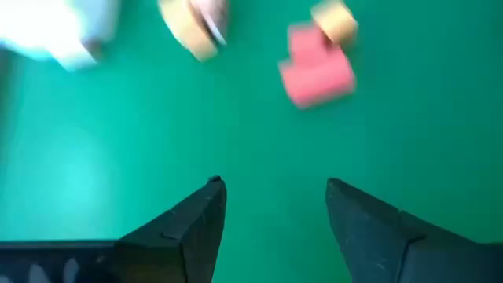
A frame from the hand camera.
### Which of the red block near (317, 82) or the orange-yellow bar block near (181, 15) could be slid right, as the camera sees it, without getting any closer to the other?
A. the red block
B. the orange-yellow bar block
A

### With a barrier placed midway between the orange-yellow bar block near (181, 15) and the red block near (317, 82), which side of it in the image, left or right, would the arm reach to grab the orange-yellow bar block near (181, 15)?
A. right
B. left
B

